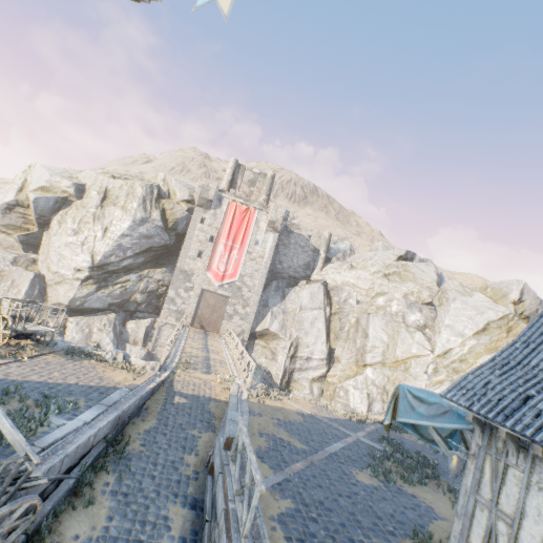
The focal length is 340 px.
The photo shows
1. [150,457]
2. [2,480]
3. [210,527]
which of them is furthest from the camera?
[150,457]

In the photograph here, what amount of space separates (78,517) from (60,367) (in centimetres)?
622

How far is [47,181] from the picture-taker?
34867mm

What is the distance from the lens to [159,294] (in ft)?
114

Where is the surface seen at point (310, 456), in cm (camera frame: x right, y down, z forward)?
(126, 597, 1078)

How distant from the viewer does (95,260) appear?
31477 mm

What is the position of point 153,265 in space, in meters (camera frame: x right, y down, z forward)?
(-12.17, -0.64, 34.95)

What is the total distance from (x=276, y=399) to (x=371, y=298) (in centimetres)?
2177

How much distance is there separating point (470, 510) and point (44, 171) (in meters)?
43.4

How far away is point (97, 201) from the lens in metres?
34.3

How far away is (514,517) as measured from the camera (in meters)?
5.67

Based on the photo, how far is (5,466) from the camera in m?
4.47

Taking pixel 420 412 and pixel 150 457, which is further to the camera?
pixel 150 457

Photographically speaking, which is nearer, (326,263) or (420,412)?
(420,412)

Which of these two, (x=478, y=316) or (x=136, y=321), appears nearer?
(x=478, y=316)

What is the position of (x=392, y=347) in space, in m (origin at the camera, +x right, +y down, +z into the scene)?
(10.68, 6.69, 29.53)

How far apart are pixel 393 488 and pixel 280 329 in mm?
24959

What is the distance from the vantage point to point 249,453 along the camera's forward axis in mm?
7074

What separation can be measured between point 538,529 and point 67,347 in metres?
16.3

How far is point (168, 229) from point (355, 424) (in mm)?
27113

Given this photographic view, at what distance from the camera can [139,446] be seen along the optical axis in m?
10.3

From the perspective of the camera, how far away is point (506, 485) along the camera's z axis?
598 centimetres

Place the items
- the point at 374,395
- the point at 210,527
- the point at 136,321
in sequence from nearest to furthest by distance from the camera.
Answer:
1. the point at 210,527
2. the point at 374,395
3. the point at 136,321
